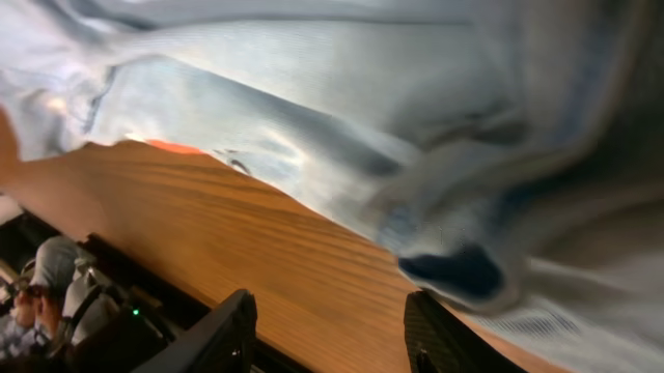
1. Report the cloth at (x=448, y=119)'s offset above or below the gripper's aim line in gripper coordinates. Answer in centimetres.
Up: 5.0 cm
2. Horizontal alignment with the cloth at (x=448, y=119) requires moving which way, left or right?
Right
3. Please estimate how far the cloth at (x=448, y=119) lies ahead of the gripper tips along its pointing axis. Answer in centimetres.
1.6 cm
